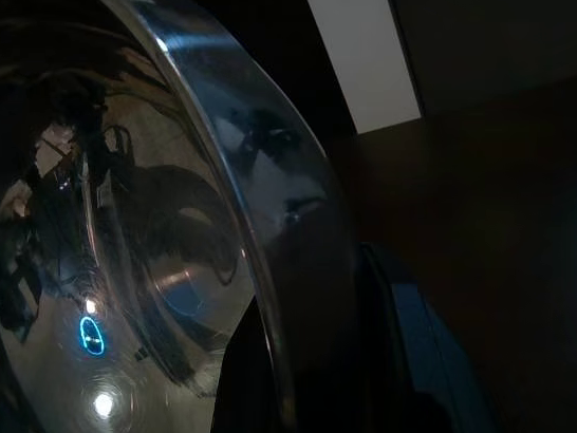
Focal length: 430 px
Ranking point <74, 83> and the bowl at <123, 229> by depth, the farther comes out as the bowl at <123, 229>.
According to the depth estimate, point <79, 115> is 5.7 in from the camera.
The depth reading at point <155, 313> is 6.4 in.
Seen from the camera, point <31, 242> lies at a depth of 6.7 in.
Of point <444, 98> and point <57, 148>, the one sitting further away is point <444, 98>.
